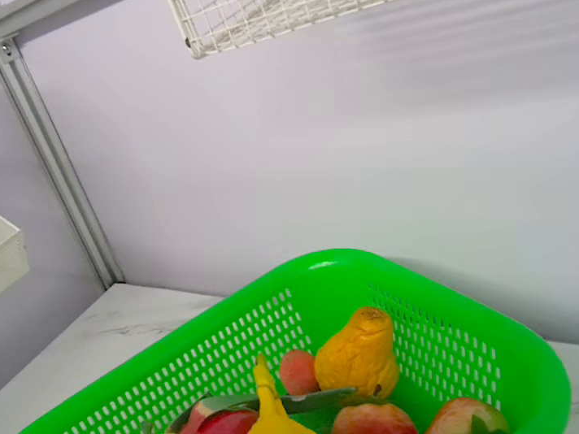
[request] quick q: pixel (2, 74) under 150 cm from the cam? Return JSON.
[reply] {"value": true}
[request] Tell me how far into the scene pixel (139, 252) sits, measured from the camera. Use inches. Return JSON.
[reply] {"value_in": 31.1}
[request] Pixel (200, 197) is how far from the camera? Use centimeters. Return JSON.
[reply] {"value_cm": 66.1}
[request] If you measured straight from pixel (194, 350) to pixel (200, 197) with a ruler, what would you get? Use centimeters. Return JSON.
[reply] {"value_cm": 22.9}
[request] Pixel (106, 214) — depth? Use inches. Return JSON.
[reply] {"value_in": 31.0}
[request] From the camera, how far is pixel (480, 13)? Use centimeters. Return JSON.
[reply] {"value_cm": 41.8}
